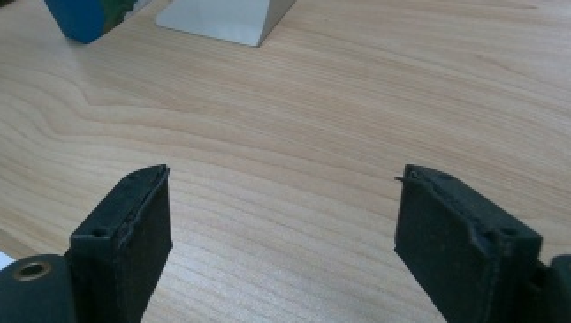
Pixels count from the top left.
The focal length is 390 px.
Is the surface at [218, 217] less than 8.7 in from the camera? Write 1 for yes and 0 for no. 1
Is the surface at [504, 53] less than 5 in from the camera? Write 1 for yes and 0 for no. 0
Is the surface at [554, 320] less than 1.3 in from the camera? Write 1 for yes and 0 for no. 0
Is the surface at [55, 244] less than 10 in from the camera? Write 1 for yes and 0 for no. 1
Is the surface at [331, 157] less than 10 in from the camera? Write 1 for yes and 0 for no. 1
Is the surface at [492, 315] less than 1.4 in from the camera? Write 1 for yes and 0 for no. 0
